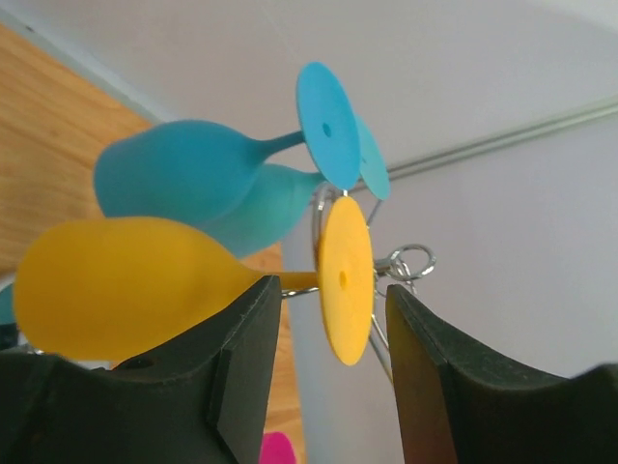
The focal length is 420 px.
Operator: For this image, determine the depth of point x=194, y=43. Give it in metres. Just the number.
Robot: 0.550
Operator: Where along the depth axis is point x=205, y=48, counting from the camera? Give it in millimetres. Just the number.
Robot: 562
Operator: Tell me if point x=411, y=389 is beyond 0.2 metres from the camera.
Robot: No
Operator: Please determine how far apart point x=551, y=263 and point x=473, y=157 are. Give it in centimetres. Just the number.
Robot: 27.5
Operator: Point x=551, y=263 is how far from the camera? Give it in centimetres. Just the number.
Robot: 77.8
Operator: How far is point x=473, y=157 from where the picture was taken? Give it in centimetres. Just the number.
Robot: 89.2
